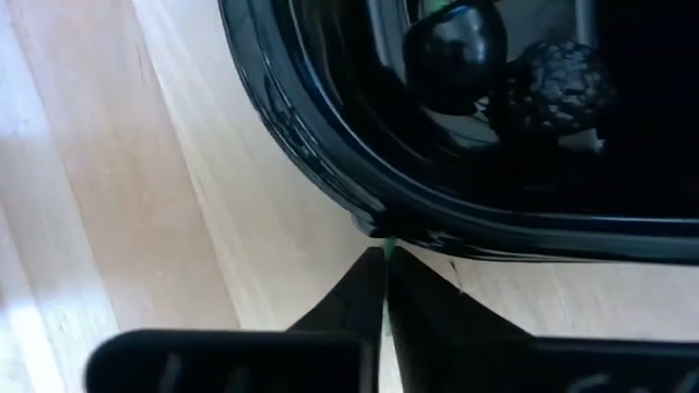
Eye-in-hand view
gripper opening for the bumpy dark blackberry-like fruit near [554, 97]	27 mm
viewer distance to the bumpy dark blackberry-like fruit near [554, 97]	81 mm
